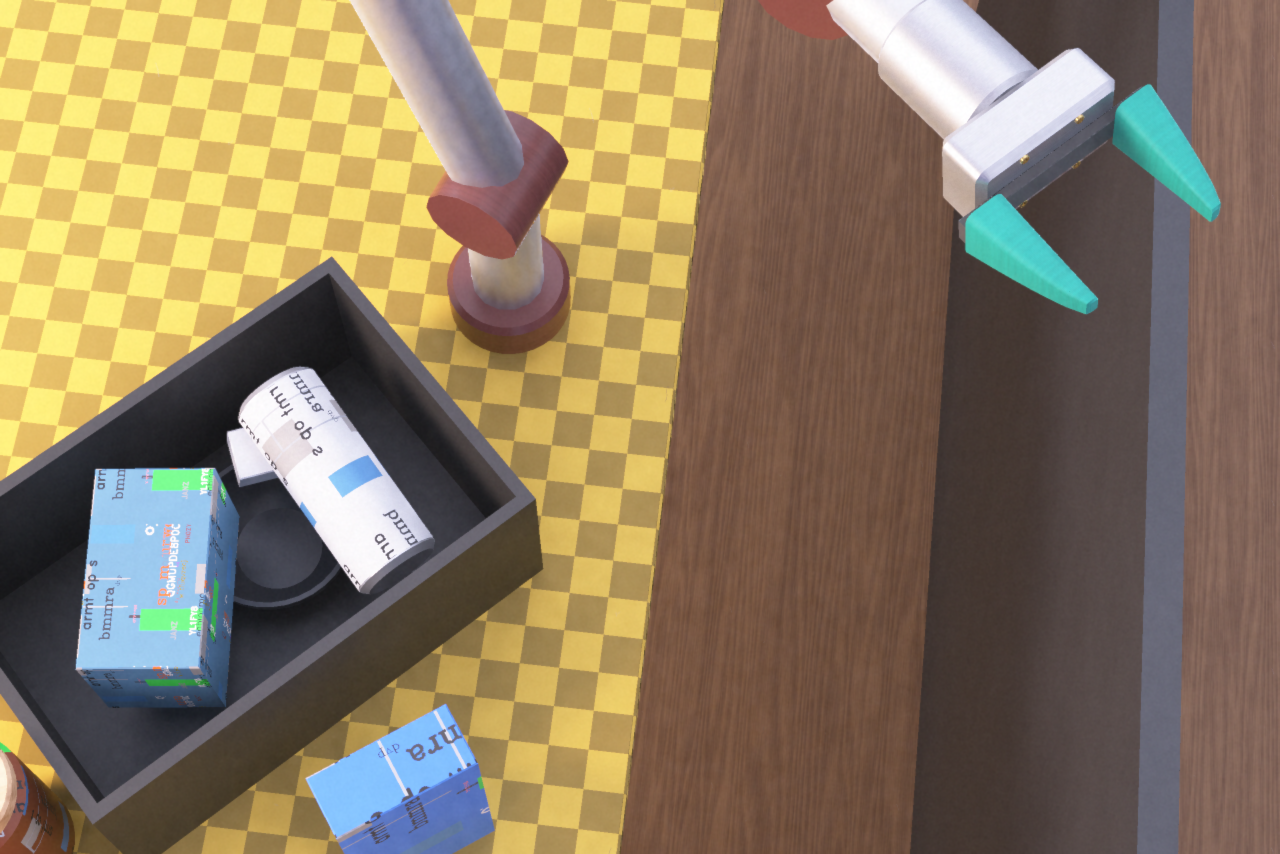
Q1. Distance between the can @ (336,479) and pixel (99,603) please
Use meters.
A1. Around 0.15 m, point to point.

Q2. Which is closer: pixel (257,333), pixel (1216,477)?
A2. Pixel (257,333) is nearer the lens.

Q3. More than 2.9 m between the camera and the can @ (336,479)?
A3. nope

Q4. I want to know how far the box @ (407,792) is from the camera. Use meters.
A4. That's 1.12 m.

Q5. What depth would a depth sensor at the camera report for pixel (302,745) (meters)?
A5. I'd say 1.28 m.

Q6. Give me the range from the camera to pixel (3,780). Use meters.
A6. Approximately 1.14 m.

